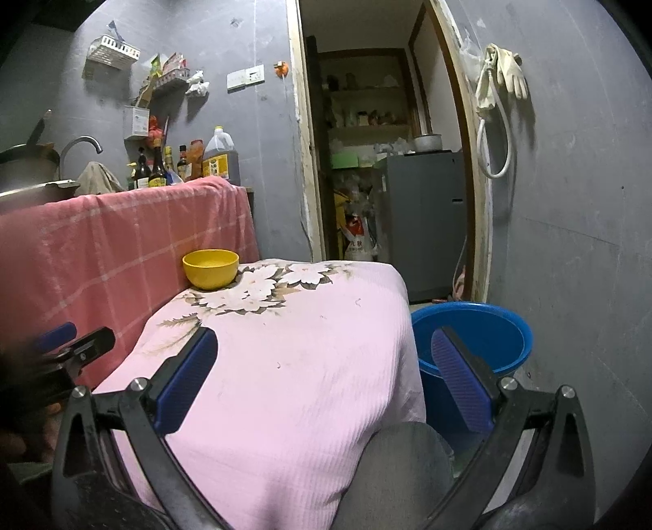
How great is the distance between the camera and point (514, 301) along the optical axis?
0.808m

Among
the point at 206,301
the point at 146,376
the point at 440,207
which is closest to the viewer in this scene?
the point at 146,376

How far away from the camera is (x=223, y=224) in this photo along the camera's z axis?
694mm

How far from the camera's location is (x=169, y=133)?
36.25 inches

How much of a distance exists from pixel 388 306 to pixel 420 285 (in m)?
1.100

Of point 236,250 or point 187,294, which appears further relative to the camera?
point 236,250

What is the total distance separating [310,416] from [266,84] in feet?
3.582

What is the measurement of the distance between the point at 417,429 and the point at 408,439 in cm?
2.2

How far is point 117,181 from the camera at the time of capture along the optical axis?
2.238 ft

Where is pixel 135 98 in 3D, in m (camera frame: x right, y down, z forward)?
(-0.821, -0.711, 0.699)

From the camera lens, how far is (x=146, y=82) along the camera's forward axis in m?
0.745

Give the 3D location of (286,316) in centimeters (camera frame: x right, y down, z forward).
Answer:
(-5.4, 8.9, 37.7)

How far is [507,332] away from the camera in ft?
1.308

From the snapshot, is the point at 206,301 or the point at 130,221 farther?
the point at 206,301

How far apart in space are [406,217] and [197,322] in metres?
1.155

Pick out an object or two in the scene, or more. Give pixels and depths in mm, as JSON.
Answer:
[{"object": "blue bucket", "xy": [481, 330], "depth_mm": 471}]

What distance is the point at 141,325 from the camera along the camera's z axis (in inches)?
15.02

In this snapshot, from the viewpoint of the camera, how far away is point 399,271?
1.350m
